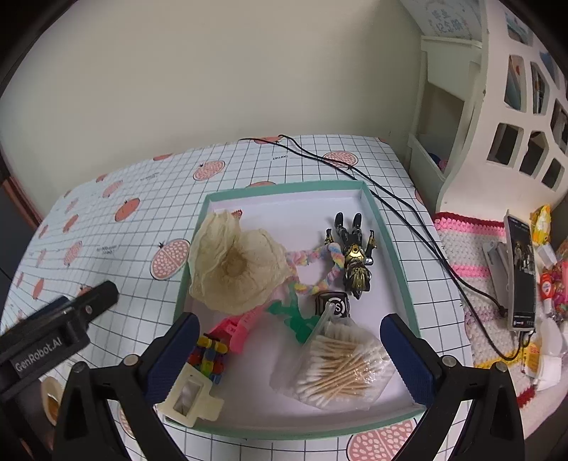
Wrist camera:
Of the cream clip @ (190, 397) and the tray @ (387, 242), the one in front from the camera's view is the cream clip.
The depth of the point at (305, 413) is 15 cm.
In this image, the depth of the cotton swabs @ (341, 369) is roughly 14 cm.
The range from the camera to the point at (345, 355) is 15 cm.
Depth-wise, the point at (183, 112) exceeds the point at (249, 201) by 13 cm.
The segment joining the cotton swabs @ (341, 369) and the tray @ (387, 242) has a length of 15 cm.
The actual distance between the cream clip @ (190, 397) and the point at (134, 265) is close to 23 cm.
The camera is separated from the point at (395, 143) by 48 cm.
